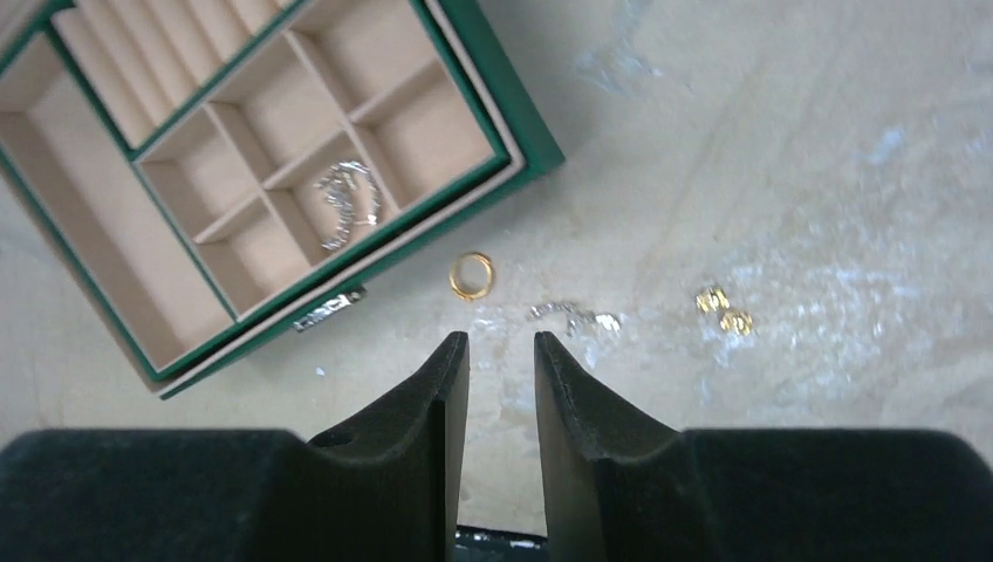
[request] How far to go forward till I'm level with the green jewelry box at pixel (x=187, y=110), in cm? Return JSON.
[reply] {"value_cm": 10.5}
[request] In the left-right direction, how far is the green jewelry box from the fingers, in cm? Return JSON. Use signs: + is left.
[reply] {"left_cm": 12.9}
